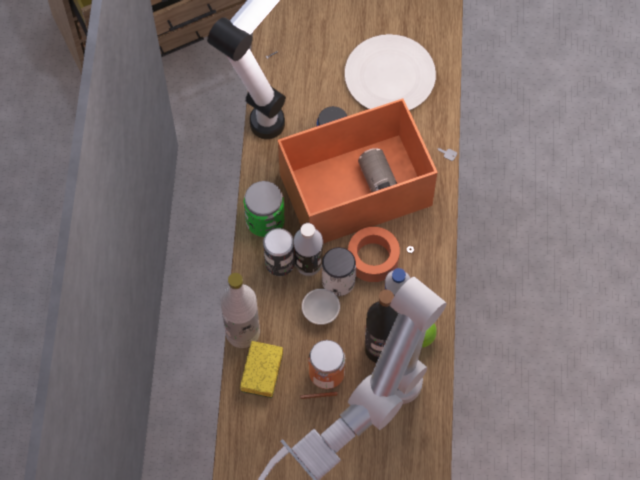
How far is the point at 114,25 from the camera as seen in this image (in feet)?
10.948

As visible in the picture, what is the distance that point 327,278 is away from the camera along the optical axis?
10.887 ft

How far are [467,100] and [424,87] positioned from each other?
1.062 metres

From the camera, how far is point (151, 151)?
401.1cm

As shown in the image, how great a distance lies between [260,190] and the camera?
3363 millimetres

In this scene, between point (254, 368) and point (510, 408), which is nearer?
point (254, 368)

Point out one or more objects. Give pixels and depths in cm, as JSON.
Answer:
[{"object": "bottle", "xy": [379, 325], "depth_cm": 313.9}]

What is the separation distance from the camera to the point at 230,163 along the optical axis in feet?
14.919

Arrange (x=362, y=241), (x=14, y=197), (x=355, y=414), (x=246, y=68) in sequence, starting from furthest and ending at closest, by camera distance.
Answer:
(x=14, y=197)
(x=362, y=241)
(x=246, y=68)
(x=355, y=414)

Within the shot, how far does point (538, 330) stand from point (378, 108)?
1.191 meters

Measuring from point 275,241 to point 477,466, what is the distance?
1.179m

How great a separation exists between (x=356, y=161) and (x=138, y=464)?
111.9 centimetres

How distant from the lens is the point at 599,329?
14.190ft

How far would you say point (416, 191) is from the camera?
337.4 cm

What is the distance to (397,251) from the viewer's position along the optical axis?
3381 mm

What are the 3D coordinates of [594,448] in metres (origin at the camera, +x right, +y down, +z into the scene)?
(0.757, 0.575, 4.182)

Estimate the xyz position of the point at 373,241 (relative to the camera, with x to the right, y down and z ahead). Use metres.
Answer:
(0.121, 0.003, 3.432)

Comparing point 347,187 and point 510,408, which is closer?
point 347,187
